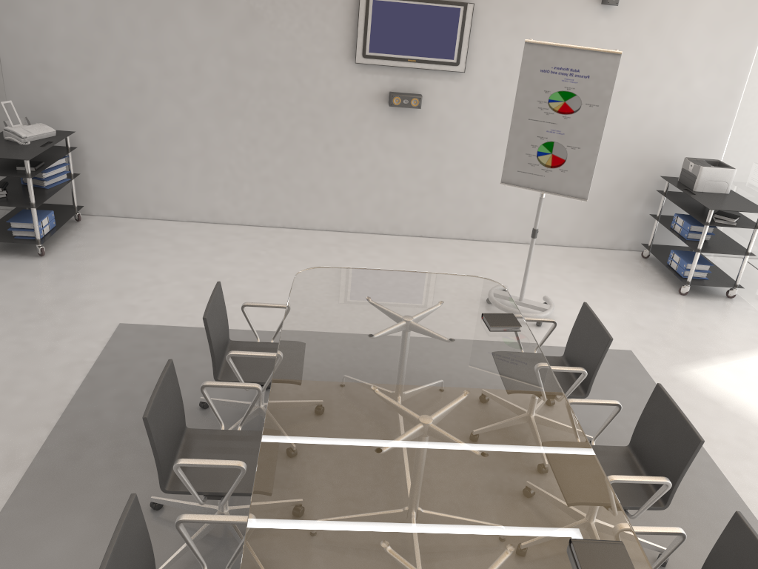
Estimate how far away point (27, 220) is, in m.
5.606
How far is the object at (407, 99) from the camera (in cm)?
611.5
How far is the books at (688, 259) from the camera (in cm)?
615.4
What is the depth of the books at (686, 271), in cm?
618.6
